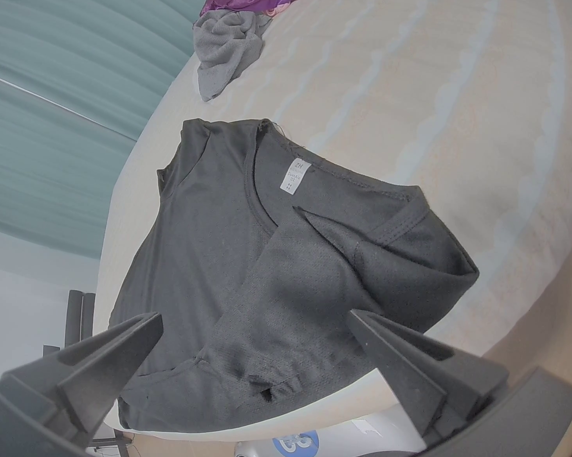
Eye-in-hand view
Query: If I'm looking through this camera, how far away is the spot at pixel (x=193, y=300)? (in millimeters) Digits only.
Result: 211
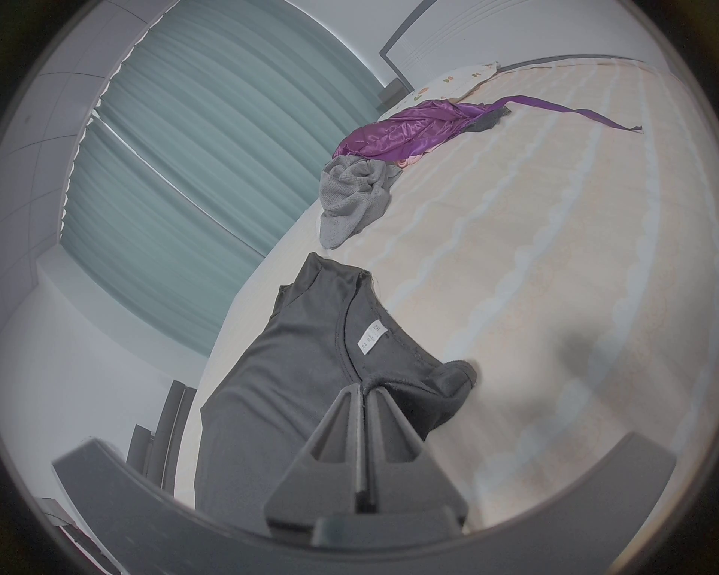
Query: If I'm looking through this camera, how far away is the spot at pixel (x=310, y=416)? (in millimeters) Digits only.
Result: 169
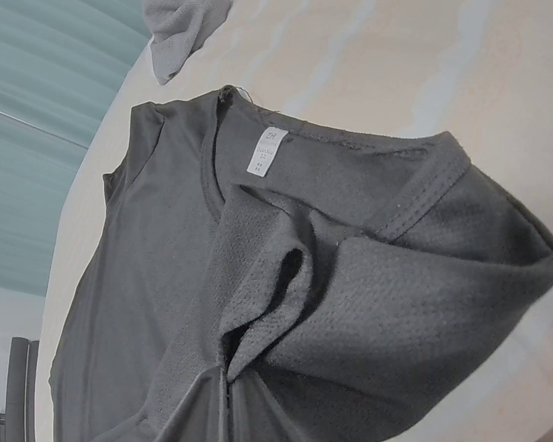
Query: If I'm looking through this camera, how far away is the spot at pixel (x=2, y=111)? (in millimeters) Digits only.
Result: 891
